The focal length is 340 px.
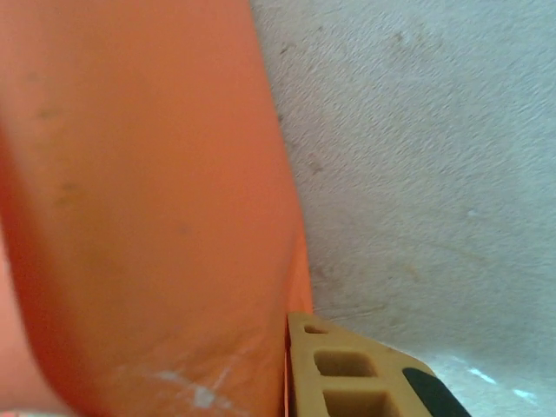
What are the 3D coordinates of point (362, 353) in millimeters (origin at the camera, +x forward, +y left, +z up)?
(71, -18, -31)

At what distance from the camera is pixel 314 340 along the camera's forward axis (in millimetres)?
76

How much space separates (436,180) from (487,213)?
1.4 centimetres

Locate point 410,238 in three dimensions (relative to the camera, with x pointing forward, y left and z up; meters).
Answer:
(0.086, -0.034, -0.008)

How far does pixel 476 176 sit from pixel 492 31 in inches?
1.20

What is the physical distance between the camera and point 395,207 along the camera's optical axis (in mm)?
86

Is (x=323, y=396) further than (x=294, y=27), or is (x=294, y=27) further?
(x=294, y=27)

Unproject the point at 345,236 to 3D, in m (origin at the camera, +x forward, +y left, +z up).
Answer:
(0.092, -0.019, -0.008)

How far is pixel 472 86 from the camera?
0.074 m

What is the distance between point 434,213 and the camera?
0.270 ft

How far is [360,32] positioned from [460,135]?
0.108ft

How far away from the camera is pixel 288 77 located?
0.088m

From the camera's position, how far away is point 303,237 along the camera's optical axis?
96 millimetres

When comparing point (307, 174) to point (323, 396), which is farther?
point (307, 174)

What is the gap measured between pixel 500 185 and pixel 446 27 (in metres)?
0.037

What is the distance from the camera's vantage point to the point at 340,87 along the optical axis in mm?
84

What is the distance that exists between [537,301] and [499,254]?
0.045ft

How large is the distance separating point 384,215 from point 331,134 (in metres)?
0.025

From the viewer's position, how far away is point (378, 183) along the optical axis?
86mm

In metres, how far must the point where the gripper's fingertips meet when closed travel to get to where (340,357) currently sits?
0.026

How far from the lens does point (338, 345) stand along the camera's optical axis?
7.3 centimetres

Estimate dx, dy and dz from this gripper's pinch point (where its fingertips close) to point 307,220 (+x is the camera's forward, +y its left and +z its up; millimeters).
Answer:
(1, -8, 30)
